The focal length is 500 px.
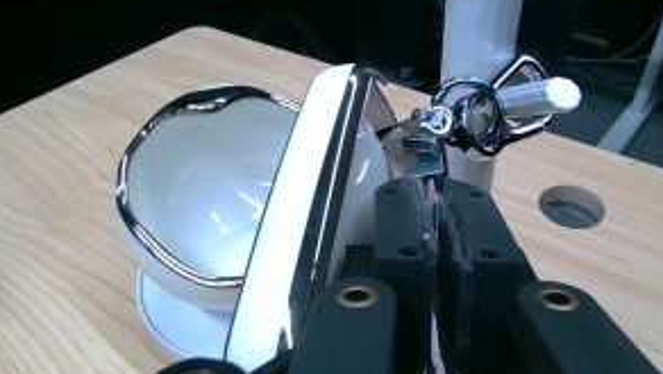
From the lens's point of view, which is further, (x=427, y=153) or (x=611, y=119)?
(x=611, y=119)

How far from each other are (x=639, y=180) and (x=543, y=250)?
12.0cm

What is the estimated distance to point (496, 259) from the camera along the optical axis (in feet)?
0.25

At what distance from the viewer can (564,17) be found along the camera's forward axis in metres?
1.43

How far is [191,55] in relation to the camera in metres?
0.63

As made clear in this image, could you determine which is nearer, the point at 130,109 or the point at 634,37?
the point at 130,109

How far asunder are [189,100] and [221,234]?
0.10 meters

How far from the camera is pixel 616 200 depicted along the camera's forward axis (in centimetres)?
36.2

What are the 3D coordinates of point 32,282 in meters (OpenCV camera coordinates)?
(-0.210, 0.068, 0.372)

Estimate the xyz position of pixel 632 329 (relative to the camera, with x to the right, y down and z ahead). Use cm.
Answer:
(18.4, 8.8, 28.0)

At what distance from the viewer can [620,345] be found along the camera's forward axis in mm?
58

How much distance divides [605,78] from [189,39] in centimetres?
155.2

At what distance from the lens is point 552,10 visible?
1.45 metres

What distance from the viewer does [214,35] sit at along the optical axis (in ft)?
2.19

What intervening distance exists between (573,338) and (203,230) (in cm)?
29.1

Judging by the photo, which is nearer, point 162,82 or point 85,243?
point 85,243

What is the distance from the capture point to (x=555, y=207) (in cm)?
37.3

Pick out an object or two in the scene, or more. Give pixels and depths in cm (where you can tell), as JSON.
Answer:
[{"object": "metal key ring", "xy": [471, 112]}, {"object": "shell", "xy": [196, 189], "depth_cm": 32.6}, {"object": "short white peg", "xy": [536, 98]}, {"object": "post", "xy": [487, 1]}]
